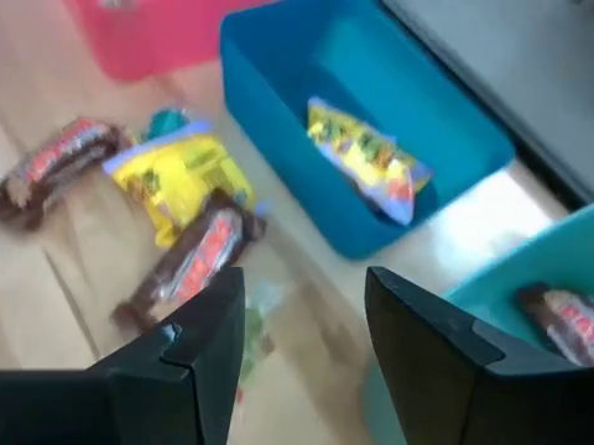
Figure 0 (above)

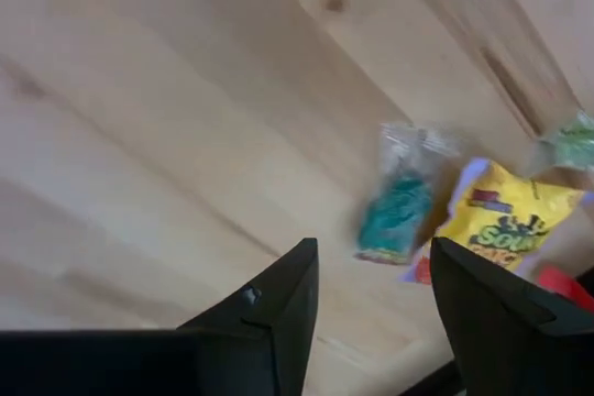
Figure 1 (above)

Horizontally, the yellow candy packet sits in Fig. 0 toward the left.
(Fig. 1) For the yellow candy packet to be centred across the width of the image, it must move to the left.
